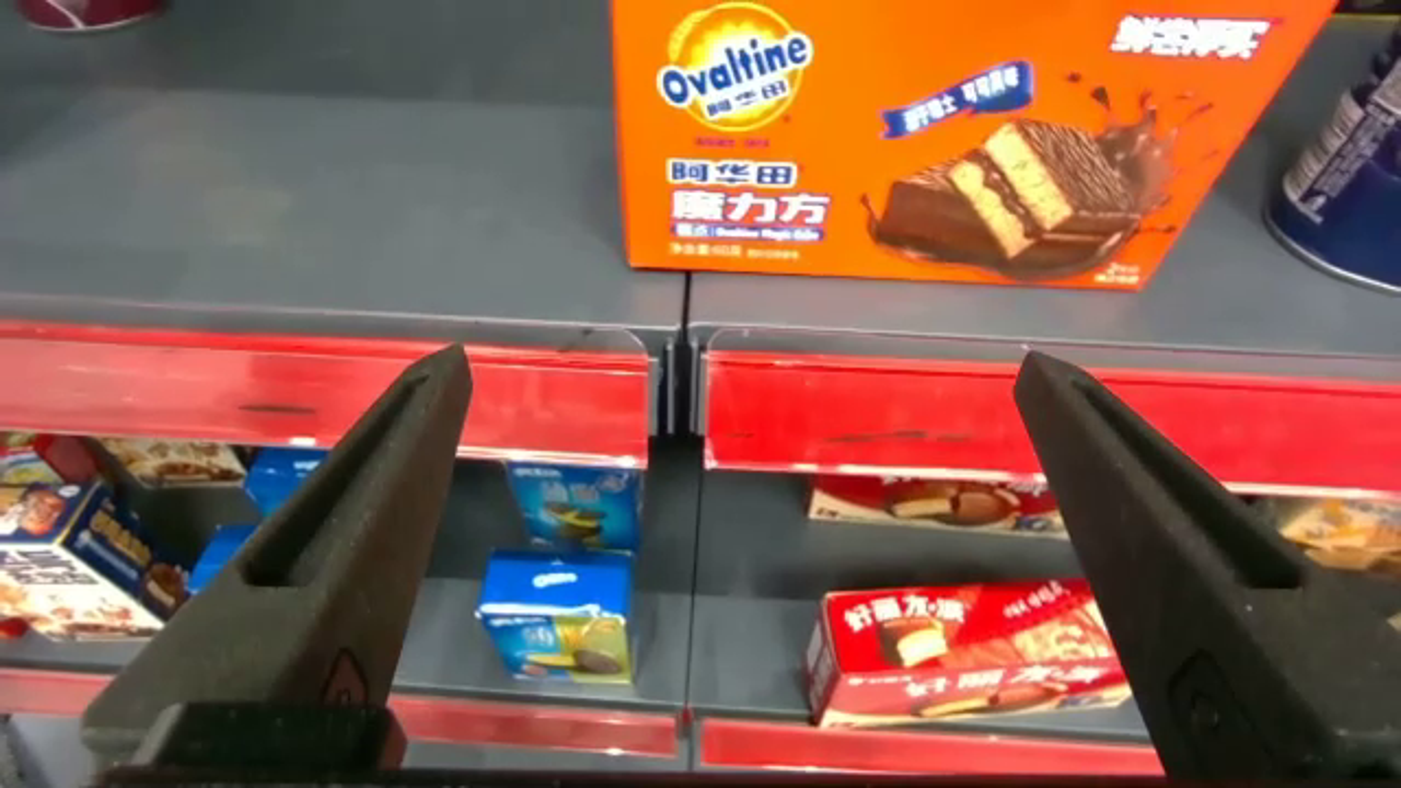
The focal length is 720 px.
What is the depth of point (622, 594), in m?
0.47
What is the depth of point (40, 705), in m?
0.56
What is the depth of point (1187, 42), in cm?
17.8
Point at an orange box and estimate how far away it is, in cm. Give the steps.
Position in the image: (962, 132)
Edge pixels: (618, 145), (1237, 145)
Size in the image = 1237 - 618 = 619 px
Actual size ~ 17.4 cm
Distance = focal length * actual size / size in the image = 720 * 17.4 / 619 = 20.2 cm
